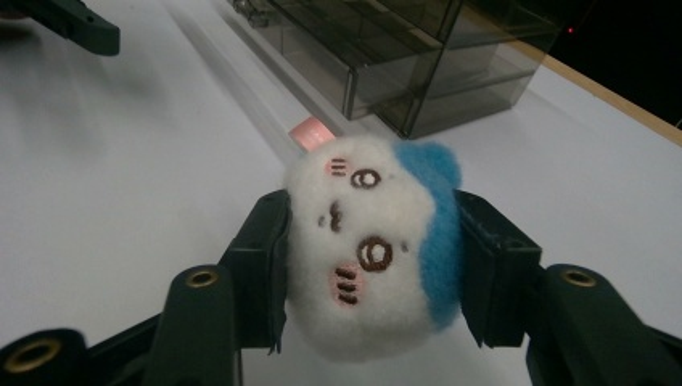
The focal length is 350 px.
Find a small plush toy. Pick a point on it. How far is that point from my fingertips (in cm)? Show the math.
Where the fingertips would meet: pixel (368, 213), depth: about 11.2 cm
Small plush toy: pixel (375, 259), depth: about 8.0 cm
Forward = object depth - fingertip depth = 8.0 - 11.2 = -3.2 cm
Right of the fingertips: about -0.1 cm
Down from the fingertips: about 0.9 cm
Distance = sqrt(forward^2 + right^2 + down^2) = sqrt((-3.2)^2 + (-0.1)^2 + 0.9^2) = 3.3 cm
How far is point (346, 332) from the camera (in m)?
0.080
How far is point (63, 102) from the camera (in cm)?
21.6
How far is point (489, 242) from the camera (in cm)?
7.2
